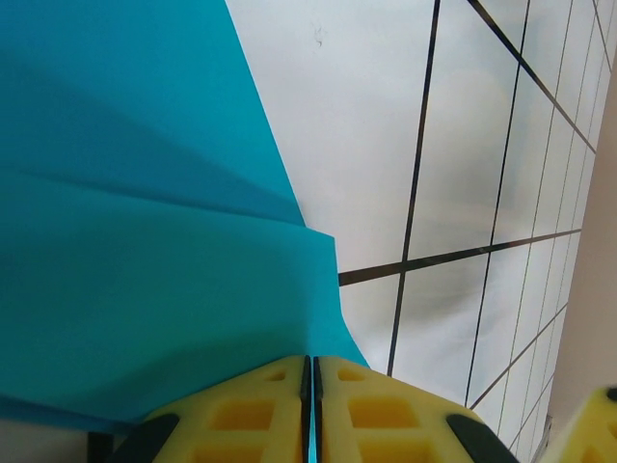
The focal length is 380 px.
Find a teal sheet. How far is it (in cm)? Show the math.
Position in the image: (138, 303)
Opposite edges: (156, 406), (193, 209)
Apparent span = √((193 − 156)² + (406 − 209)²) = 200 px
Actual span ≈ 3.5 cm
Depth = focal length × actual span / apparent span = 380 × 3.5 / 200 = 6.7 cm
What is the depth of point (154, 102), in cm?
6.0
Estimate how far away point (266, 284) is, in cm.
8.2
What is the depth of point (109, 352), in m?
0.060
